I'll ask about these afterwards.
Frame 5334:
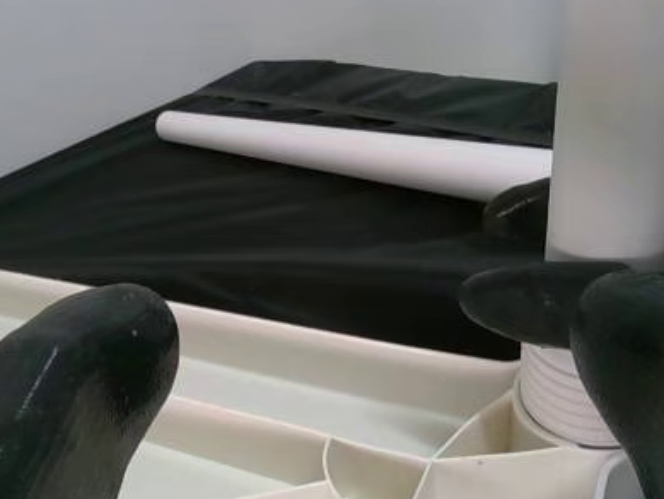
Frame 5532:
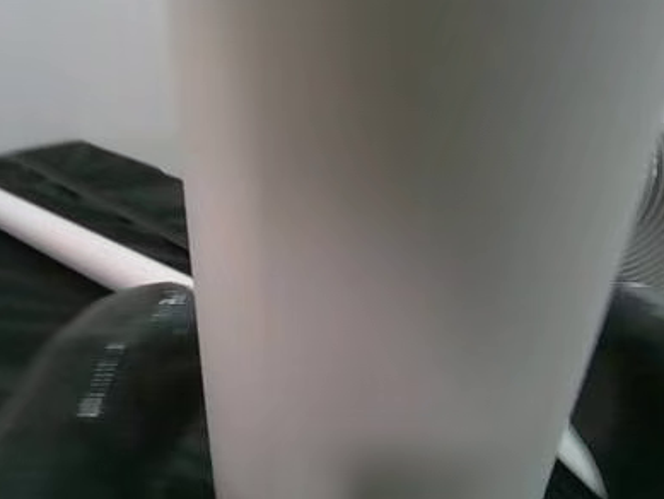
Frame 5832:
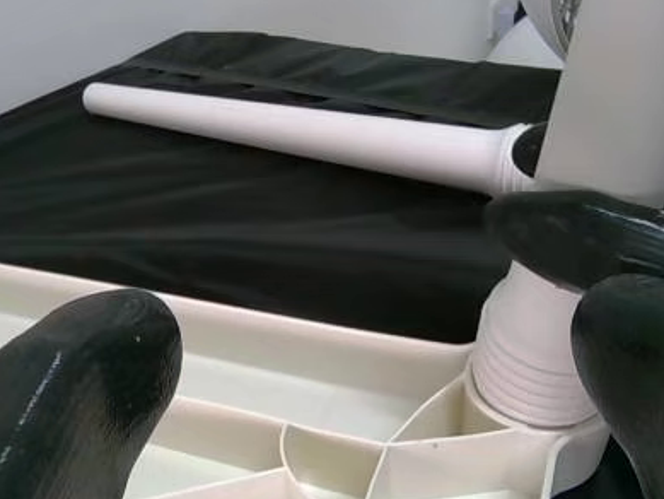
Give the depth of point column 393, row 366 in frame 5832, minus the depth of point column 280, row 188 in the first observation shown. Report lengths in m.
-0.195
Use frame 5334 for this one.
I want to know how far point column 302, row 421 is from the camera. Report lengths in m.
0.281
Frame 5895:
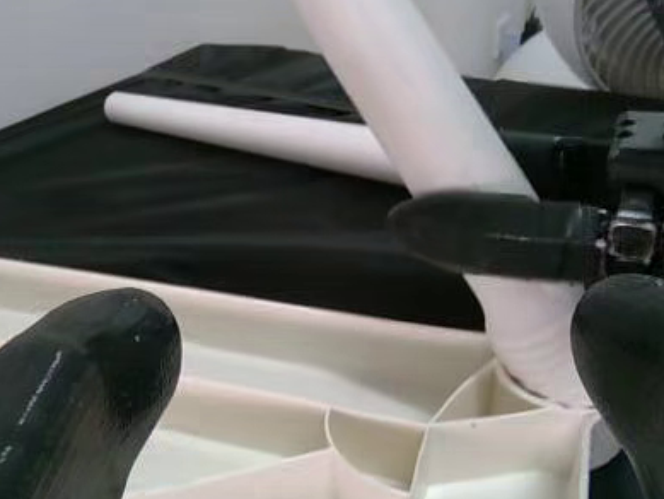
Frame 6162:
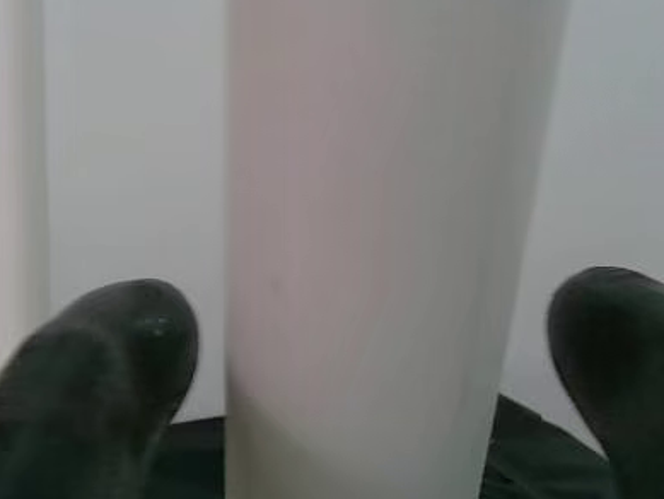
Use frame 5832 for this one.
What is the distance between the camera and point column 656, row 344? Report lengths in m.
0.084
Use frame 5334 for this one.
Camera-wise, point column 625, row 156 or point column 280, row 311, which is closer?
point column 625, row 156
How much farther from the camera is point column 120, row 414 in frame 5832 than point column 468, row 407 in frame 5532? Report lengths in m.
0.021
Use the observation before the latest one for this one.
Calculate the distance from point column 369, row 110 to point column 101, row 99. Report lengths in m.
0.416
